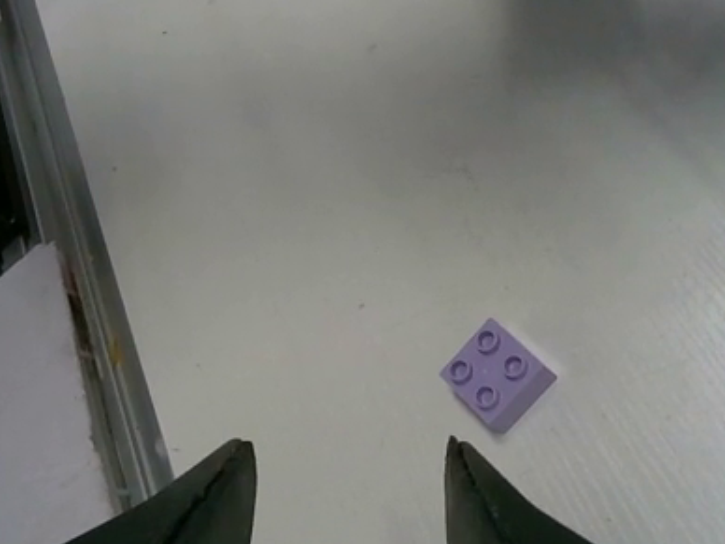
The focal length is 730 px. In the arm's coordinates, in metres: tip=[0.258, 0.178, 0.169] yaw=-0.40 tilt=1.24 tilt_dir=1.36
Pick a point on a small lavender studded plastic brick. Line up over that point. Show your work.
Small lavender studded plastic brick: at (494, 374)
Where the gripper would land: (552, 529)
Gap right in the image ≈ -0.014 m
Gap up in the image ≈ 0.059 m
Image right, in the arm's axes = (cos(yaw), sin(yaw)) = (cos(-0.40), sin(-0.40)) = (0.921, -0.389)
Image up, in the arm's axes = (-sin(yaw), cos(yaw)) = (0.389, 0.921)
Move = gap right × image right + gap up × image up = -0.014 × (0.921, -0.389) + 0.059 × (0.389, 0.921) = (0.010, 0.060) m
Goal = tip + move = (0.258, 0.178) + (0.010, 0.060) = (0.268, 0.238) m
Length of the move = √(0.010² + 0.060²) = 0.061 m
Lined up to begin with (within 0.02 m)? 0.061 ≥ 0.02, so no
